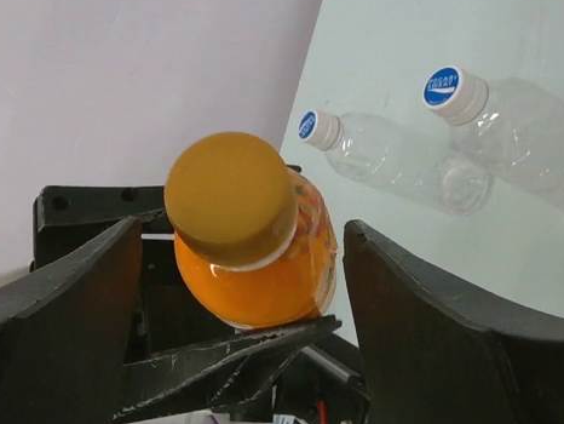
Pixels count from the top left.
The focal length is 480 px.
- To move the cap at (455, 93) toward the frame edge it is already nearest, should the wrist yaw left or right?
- Left.
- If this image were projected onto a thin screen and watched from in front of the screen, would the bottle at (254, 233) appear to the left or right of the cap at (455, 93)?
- Left.
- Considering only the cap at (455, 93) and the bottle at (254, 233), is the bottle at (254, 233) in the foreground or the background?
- The foreground.
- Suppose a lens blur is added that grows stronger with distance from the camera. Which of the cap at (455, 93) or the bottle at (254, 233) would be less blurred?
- The bottle.
